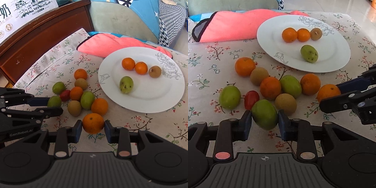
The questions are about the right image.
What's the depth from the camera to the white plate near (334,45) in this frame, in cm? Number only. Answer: 29.6
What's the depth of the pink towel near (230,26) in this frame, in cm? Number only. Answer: 30.1
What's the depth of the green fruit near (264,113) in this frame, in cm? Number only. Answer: 14.4
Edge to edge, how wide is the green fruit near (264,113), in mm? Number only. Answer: 26
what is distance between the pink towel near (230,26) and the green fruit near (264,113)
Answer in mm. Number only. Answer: 231
